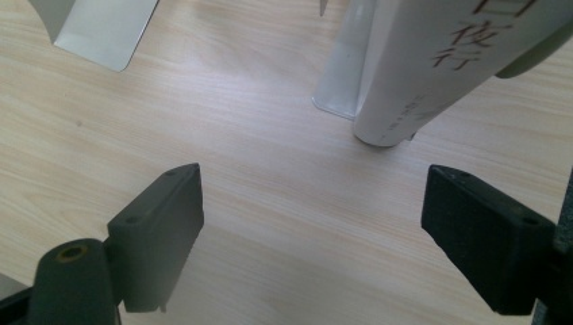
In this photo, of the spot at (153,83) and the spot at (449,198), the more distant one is the spot at (153,83).
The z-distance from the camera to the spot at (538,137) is 21 cm.
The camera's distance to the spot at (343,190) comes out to 23 cm.
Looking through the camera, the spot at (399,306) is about 21 cm away.
